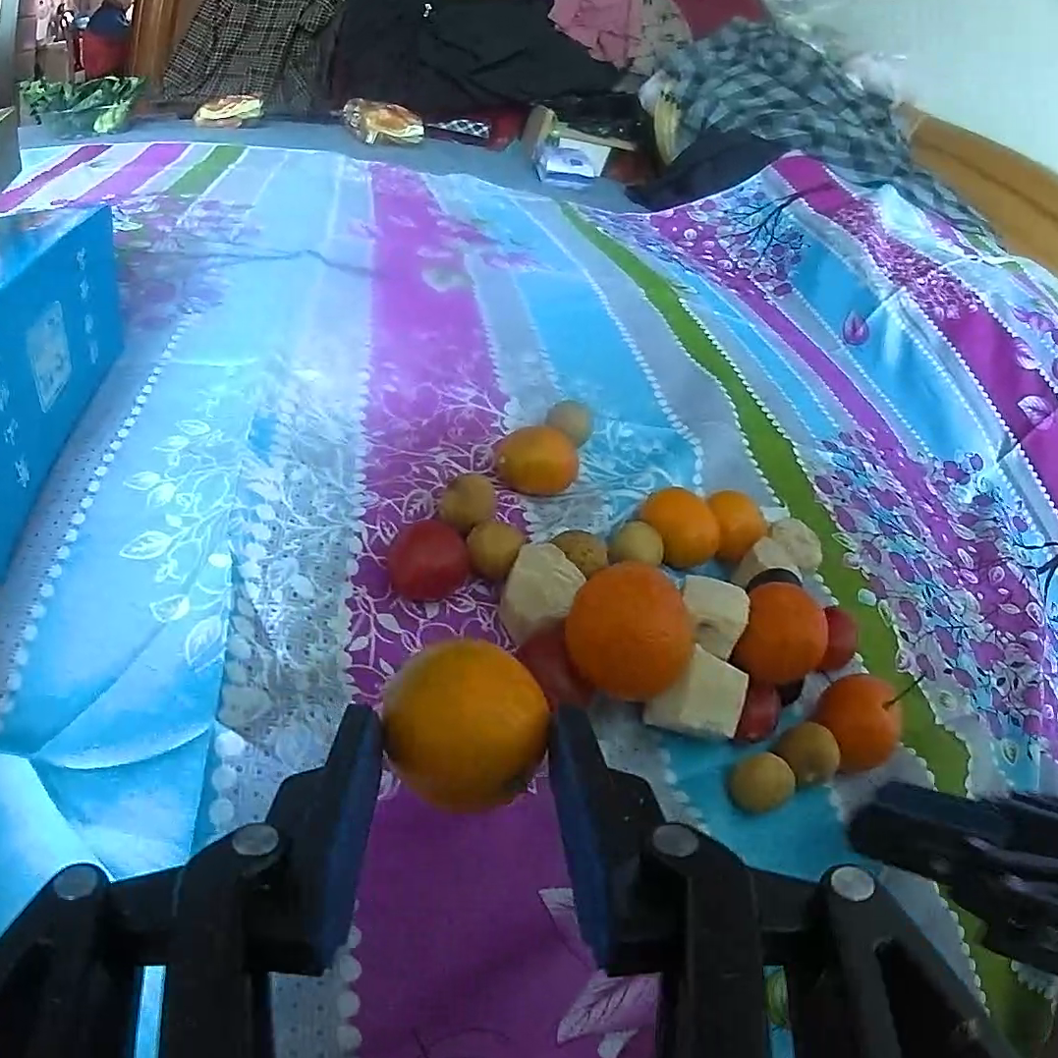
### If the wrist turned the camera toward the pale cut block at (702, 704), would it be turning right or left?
Right.

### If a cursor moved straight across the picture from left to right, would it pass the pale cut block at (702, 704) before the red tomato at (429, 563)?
No.

